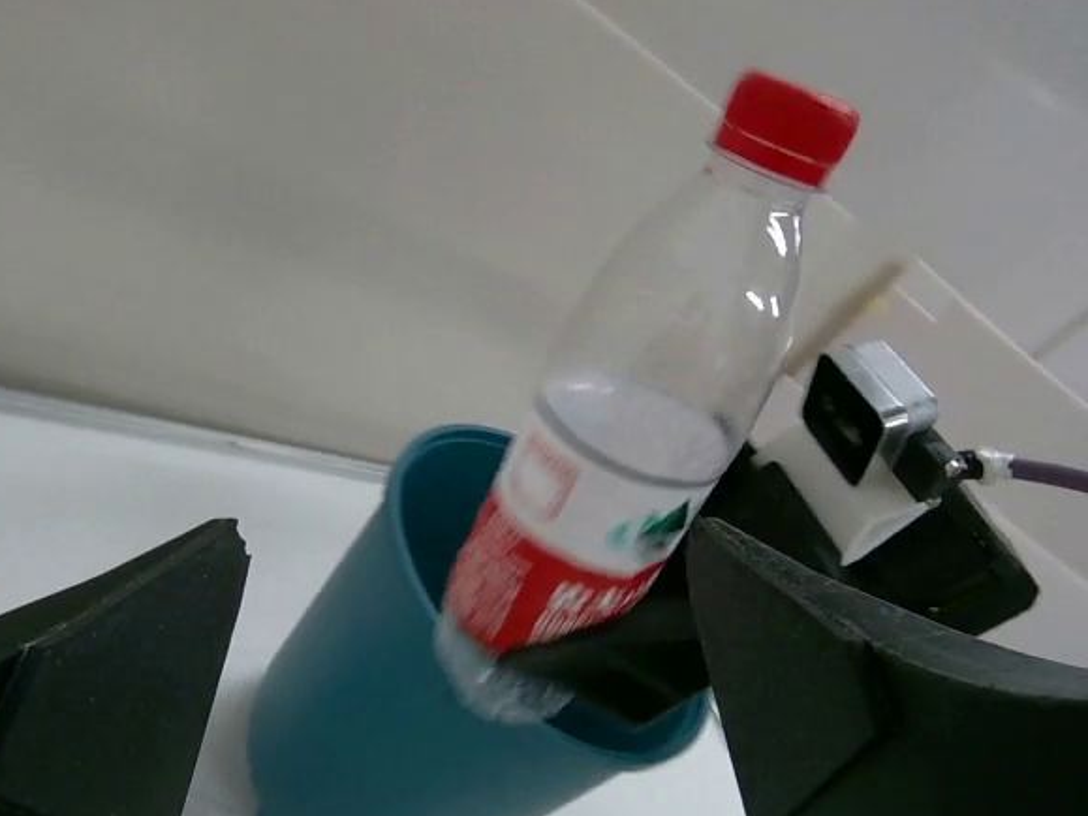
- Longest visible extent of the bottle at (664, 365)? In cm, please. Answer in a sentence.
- The overall length of the bottle at (664, 365) works out to 22.0 cm.
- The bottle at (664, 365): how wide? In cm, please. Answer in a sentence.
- The bottle at (664, 365) is roughly 6.4 cm across.
